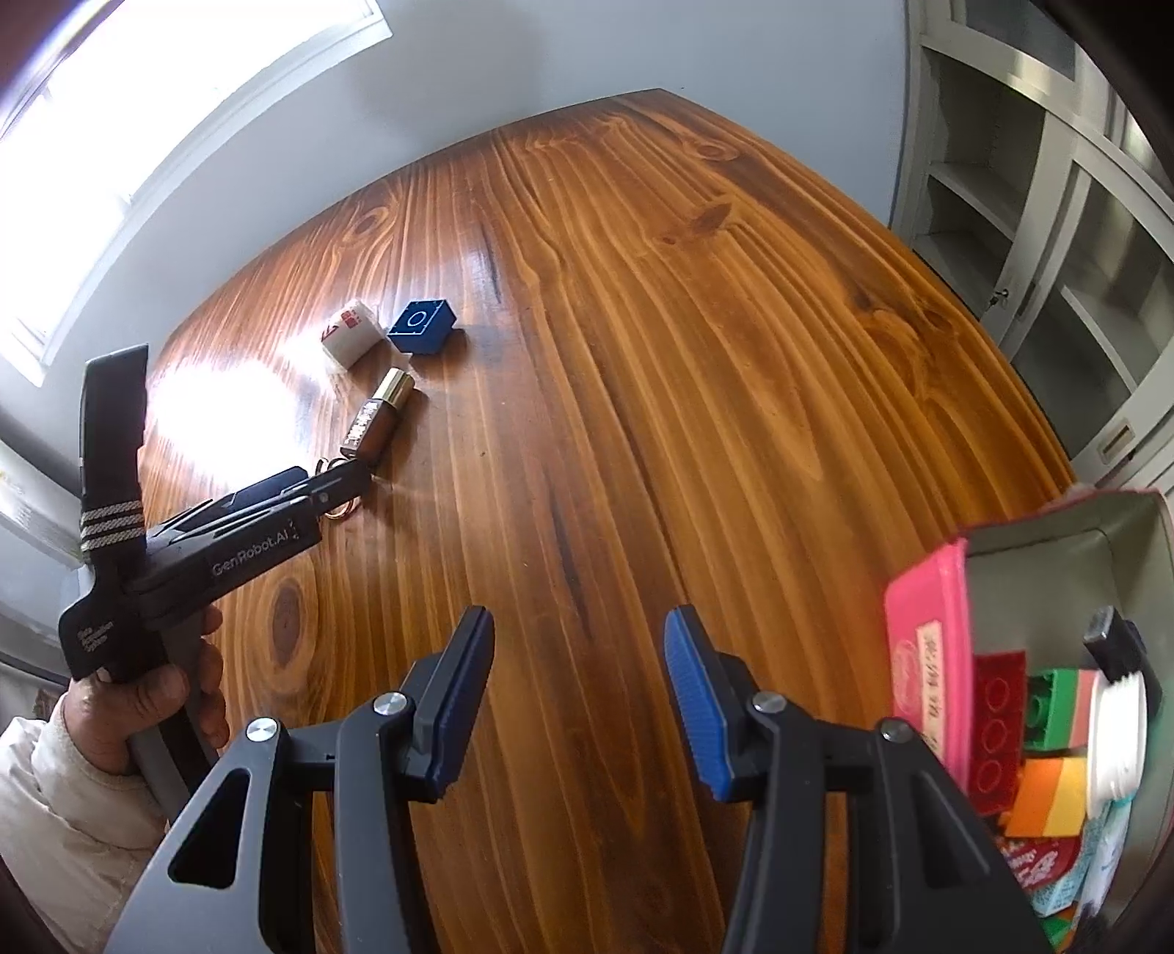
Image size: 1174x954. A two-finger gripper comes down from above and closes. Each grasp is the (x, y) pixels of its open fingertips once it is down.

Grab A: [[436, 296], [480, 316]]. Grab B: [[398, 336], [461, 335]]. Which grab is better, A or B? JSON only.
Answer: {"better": "B", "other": "slips"}

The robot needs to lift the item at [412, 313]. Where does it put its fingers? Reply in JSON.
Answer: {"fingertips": [[390, 371], [462, 302]]}

